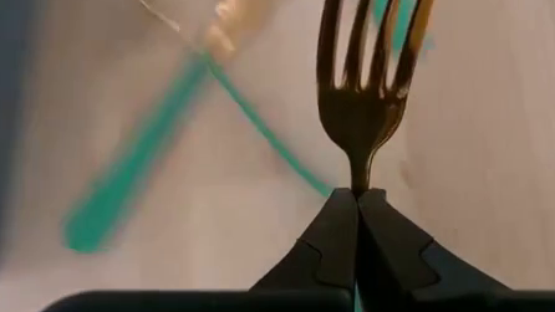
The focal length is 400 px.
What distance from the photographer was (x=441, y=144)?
0.15 meters

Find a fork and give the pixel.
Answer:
[381, 47]

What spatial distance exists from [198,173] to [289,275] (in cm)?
12.4

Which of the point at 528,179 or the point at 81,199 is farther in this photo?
the point at 81,199

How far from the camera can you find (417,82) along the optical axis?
6.11 inches

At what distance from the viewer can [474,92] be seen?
148 millimetres

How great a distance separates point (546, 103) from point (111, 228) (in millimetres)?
188

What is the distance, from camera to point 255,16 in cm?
17.9

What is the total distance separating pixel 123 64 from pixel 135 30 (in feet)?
0.06

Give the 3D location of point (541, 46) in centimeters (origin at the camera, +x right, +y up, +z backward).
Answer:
(10.2, 4.2, -14.3)

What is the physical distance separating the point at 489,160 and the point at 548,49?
4.9cm

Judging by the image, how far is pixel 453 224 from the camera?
0.14 meters

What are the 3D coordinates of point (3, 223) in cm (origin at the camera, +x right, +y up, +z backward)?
(-12.8, -3.1, -20.4)

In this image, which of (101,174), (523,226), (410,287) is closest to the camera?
(410,287)

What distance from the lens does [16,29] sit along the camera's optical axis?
0.704ft

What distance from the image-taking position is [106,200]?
0.19 meters

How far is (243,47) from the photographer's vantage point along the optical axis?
18.0cm

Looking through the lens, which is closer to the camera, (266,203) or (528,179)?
(528,179)
